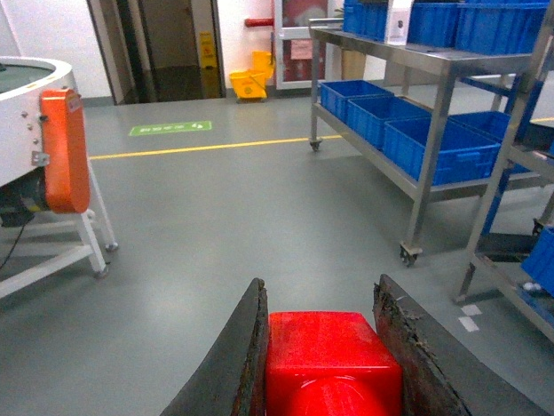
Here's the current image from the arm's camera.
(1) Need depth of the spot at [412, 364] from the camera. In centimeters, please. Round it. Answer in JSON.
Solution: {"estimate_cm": 7}
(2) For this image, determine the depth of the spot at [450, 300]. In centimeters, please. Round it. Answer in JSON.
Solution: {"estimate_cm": 145}
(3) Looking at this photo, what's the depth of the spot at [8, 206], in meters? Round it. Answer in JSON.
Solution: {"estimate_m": 1.26}
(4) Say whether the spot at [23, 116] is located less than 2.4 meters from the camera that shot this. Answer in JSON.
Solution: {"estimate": true}
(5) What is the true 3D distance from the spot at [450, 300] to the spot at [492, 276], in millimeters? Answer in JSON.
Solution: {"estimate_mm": 289}
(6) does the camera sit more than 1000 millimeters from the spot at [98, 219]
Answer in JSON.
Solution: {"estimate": true}
